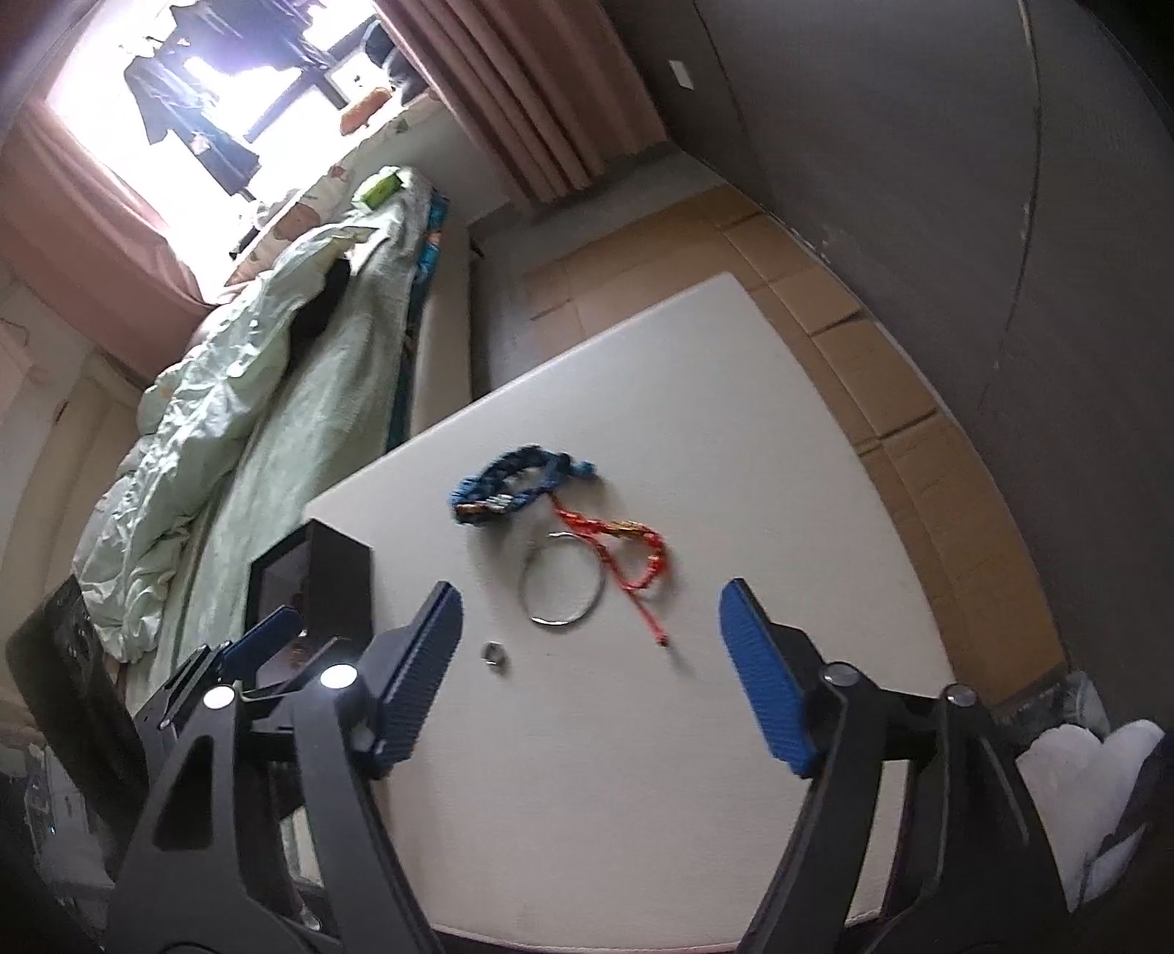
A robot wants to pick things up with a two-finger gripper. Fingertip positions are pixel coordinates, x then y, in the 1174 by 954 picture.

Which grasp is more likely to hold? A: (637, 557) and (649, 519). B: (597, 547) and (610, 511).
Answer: B

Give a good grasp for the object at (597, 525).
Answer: [[592, 547], [604, 509]]

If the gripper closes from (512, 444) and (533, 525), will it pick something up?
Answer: Yes

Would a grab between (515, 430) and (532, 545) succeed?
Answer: Yes

